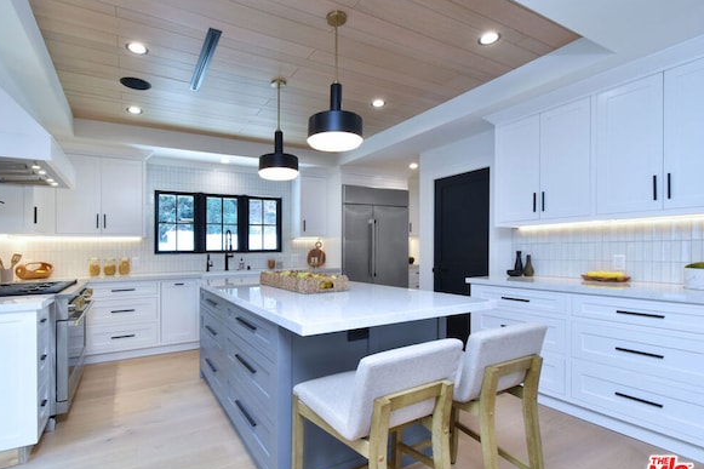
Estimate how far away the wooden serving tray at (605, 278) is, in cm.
262.5
